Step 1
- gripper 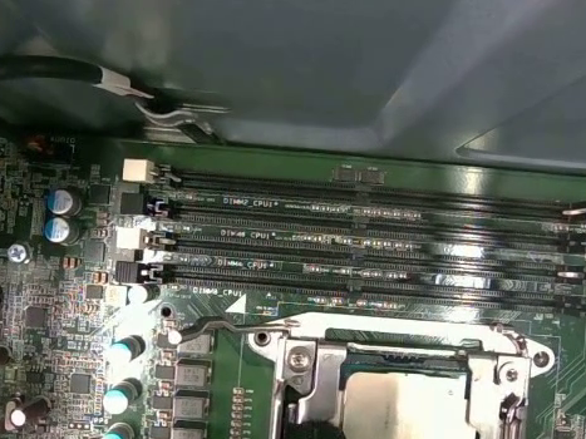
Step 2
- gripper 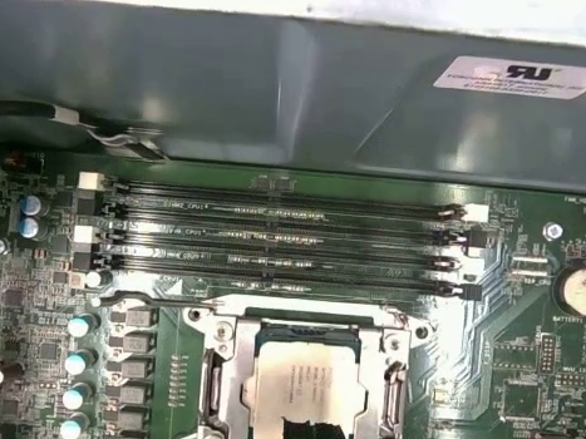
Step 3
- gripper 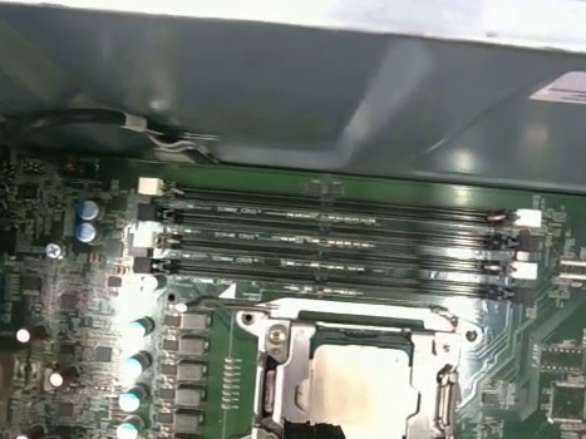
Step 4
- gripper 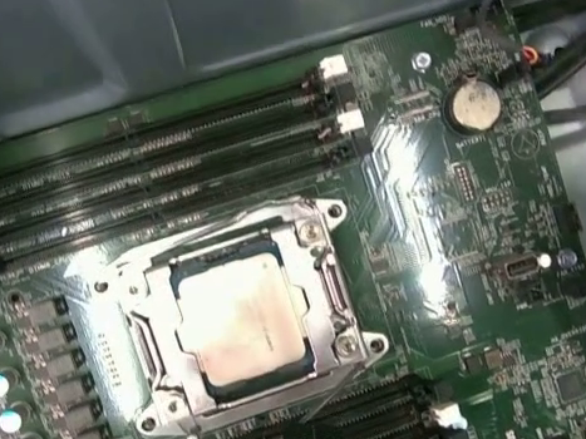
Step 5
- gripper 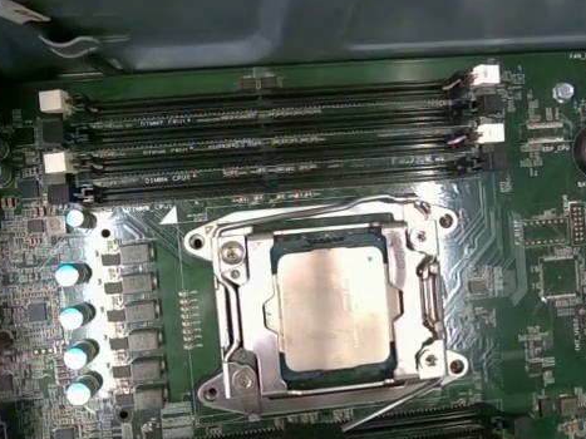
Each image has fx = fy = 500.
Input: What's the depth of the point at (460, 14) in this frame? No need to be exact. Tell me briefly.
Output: Roughly 7 inches from the viewpoint.
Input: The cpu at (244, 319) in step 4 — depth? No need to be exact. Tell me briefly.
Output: Somewhere near 7 inches.
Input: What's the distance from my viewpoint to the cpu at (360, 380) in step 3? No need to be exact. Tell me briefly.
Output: It's about 8 inches away.
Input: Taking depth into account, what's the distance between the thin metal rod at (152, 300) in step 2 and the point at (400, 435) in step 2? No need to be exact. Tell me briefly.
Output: Approximately 5 inches.
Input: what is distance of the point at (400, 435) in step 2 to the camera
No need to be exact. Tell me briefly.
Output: The camera is 8 inches from the point at (400, 435) in step 2.
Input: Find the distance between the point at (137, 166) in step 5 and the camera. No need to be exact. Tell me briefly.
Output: Estimated at 7 inches.
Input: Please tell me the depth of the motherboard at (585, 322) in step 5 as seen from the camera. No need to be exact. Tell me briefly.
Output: That's 8 inches.
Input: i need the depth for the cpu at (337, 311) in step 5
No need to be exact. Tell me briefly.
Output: Its depth is about 7 inches.
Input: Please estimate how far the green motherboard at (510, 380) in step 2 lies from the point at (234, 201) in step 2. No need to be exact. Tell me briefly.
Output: Approximately 5 inches.
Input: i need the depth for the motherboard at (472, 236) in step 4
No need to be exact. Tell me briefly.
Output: 8 inches or so.
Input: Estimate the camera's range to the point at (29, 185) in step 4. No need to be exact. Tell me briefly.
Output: About 7 inches from the camera.
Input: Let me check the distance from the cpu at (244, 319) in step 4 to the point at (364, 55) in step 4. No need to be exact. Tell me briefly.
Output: That's roughly 5 inches.
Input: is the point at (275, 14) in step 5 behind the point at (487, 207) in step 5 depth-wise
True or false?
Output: false
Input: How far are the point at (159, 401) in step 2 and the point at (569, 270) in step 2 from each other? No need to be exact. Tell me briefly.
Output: Roughly 7 inches in a straight line.
